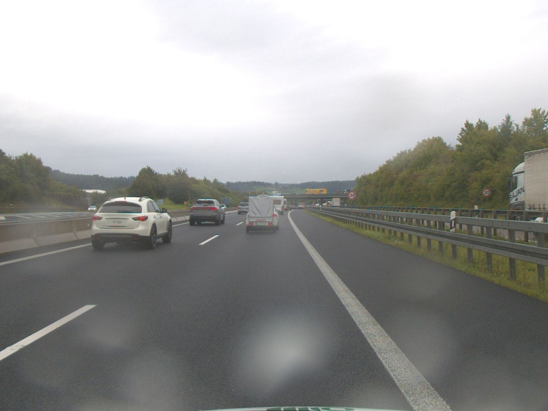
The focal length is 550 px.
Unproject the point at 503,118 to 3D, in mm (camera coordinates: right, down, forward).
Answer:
(26904, -9713, 64504)

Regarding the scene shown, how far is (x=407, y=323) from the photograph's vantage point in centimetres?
719

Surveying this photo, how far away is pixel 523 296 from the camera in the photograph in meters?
9.28

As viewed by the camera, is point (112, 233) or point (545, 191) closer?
point (112, 233)

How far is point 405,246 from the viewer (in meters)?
19.1

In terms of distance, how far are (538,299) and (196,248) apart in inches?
466

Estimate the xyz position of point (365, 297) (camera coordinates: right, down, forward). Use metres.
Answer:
(1.51, 1.44, 9.05)

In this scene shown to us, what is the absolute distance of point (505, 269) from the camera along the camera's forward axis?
12.8m

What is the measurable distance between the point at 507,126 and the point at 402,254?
5384 centimetres

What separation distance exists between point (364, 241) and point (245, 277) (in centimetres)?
1189

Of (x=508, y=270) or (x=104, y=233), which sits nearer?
(x=508, y=270)

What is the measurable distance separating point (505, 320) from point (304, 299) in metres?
3.03

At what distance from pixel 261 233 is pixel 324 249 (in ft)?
29.3

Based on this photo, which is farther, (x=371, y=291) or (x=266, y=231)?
(x=266, y=231)

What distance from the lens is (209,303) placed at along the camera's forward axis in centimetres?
859

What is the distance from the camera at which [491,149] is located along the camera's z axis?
213 feet

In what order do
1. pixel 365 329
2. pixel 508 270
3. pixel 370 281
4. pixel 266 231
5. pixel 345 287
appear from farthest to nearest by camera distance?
pixel 266 231 > pixel 508 270 > pixel 370 281 > pixel 345 287 > pixel 365 329

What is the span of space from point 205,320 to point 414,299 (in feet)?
11.5

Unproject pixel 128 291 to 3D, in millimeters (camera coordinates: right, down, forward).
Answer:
(-2491, 1398, 9504)

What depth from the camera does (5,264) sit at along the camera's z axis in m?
13.5

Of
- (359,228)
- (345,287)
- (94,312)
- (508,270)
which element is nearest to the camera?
(94,312)

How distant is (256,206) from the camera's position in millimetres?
27536

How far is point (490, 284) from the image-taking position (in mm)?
10427
